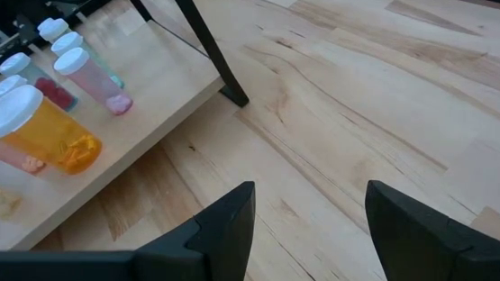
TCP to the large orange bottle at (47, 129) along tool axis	11.0 centimetres
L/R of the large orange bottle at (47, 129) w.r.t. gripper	Left
